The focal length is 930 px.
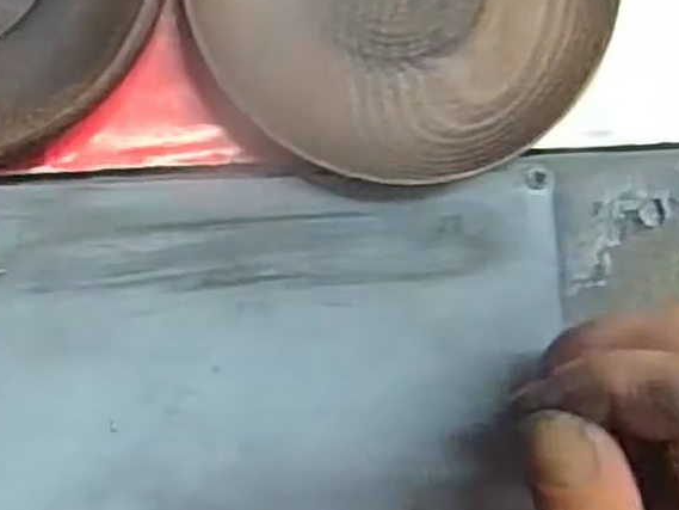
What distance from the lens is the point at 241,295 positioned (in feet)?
0.811

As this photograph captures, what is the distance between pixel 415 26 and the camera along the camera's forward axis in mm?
258

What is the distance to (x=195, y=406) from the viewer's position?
0.245 m

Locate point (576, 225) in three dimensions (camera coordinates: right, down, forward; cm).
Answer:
(6.5, -0.9, 27.6)

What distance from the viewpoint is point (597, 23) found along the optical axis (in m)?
0.258

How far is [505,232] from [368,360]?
0.168ft

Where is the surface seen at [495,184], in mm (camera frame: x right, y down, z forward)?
(42, -20, 262)

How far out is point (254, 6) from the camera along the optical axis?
0.799 feet

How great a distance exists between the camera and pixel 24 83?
0.229 metres

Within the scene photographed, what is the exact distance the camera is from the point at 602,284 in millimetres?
278

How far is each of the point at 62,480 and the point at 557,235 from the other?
0.148 meters

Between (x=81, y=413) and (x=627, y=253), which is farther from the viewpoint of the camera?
(x=627, y=253)

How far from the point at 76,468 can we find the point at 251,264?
0.069 m

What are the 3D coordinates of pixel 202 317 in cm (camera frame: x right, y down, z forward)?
(-3.6, 1.6, 24.6)

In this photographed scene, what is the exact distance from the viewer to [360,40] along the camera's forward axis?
25.5cm

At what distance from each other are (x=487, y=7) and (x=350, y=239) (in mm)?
75

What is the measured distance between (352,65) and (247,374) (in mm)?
87

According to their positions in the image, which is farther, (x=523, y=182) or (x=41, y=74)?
(x=523, y=182)

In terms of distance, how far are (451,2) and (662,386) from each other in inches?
4.50

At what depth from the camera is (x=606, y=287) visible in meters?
0.278
